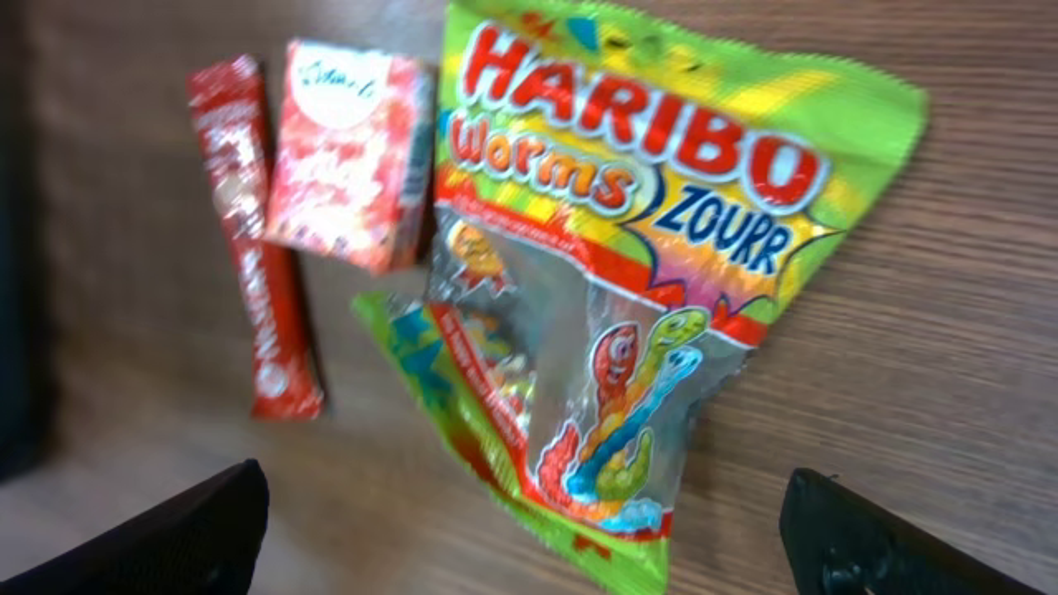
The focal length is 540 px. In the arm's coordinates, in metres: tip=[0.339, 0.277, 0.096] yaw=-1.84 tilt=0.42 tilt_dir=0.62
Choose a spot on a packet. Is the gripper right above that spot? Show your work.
Packet: at (225, 88)
Spot straight below the gripper: (594, 386)
Error right in the picture ≈ -0.167 m
Error up in the picture ≈ 0.097 m
Picture right, in the arm's axes = (cos(yaw), sin(yaw)) = (cos(-1.84), sin(-1.84)) = (-0.266, -0.964)
Picture up, in the arm's axes = (-sin(yaw), cos(yaw)) = (0.964, -0.266)
Move = error right × picture right + error up × picture up = -0.167 × (-0.266, -0.964) + 0.097 × (0.964, -0.266) = (0.138, 0.135) m
Target = tip + move = (0.339, 0.277) + (0.138, 0.135) = (0.477, 0.412) m
Distance to move = √(0.138² + 0.135²) = 0.193 m
Lined up (within 0.02 m)? 0.193 ≥ 0.02, so no
